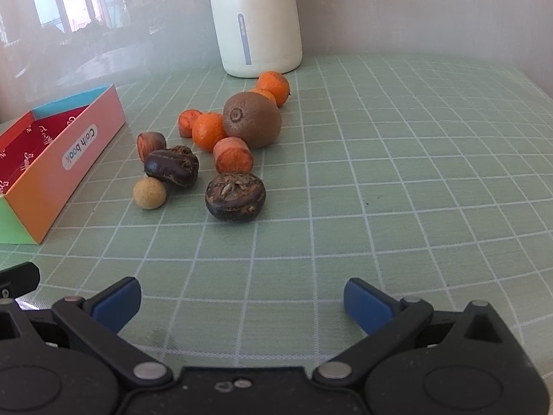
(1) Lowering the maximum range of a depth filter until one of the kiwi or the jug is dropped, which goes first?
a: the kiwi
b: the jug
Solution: b
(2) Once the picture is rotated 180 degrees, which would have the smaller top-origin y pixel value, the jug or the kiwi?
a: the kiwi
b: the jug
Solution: a
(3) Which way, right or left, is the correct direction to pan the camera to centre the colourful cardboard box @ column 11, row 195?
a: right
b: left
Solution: b
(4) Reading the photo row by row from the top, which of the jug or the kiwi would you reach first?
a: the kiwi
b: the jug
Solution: b
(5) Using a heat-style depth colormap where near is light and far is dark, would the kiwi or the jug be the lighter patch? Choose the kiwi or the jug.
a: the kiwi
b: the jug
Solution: a
